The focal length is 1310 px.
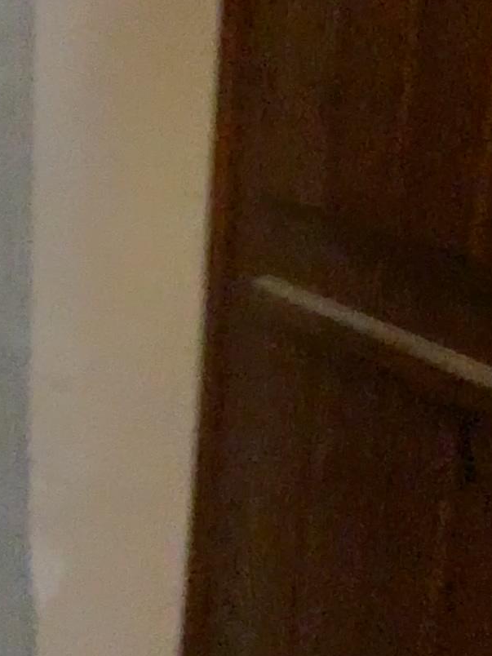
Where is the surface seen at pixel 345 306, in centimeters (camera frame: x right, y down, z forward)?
(12, -3, 156)

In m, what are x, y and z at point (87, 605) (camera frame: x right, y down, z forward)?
(-0.23, 0.41, 1.94)

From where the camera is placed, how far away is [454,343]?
1388 millimetres

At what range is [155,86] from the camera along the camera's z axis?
1783mm

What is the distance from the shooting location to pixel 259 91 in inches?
67.8

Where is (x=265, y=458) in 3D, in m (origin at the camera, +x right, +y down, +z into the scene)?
(0.03, 0.17, 1.74)

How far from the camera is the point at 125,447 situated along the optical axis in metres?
1.90

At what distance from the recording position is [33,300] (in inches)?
71.1

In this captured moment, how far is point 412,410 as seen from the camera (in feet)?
4.72

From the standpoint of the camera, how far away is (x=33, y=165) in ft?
5.77

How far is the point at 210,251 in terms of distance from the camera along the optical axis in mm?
1846

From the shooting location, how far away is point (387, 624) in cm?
151
